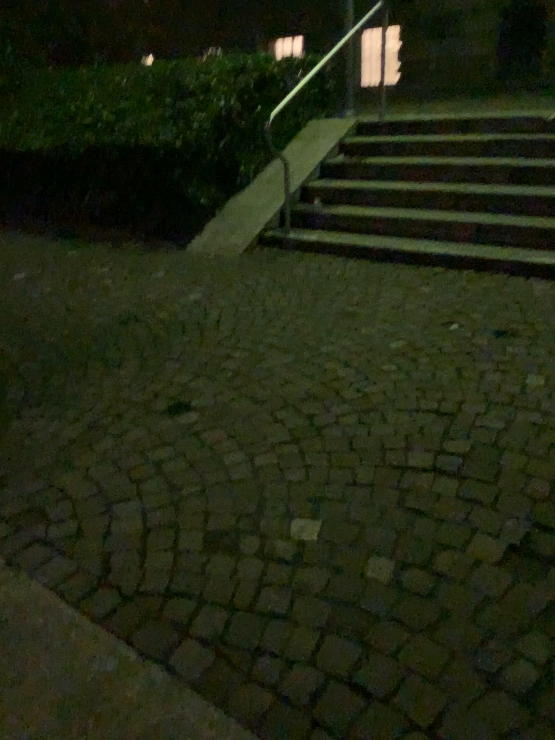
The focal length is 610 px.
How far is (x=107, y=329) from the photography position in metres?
3.60

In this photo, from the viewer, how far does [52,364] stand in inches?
124

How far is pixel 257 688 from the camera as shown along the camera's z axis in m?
1.35

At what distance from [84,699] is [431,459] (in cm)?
133

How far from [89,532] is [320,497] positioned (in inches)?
28.6

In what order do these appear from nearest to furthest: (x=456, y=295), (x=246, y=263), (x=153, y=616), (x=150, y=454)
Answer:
(x=153, y=616) < (x=150, y=454) < (x=456, y=295) < (x=246, y=263)

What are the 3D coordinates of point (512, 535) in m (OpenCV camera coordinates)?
(0.68, 0.50, 1.76)

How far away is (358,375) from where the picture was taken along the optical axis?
2797 millimetres

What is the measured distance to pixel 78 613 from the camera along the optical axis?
5.12ft

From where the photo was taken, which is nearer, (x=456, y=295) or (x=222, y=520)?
(x=222, y=520)

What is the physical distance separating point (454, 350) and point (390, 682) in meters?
1.92

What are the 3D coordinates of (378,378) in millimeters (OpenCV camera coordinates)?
(460, 75, 2748)

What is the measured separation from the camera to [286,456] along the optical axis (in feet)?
7.29

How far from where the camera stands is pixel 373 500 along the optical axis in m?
1.96

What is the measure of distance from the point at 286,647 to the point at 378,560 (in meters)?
0.39

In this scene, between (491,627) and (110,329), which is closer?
(491,627)

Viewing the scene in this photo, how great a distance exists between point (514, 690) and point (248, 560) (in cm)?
73

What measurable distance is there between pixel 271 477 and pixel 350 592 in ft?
1.91

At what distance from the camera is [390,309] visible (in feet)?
11.6

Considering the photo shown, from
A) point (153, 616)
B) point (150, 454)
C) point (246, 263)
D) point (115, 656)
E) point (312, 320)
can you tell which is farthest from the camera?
point (246, 263)

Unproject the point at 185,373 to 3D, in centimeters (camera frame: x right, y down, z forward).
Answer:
(-43, 5, 291)

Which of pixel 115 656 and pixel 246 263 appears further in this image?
pixel 246 263

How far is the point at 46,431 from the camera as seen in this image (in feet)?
8.20
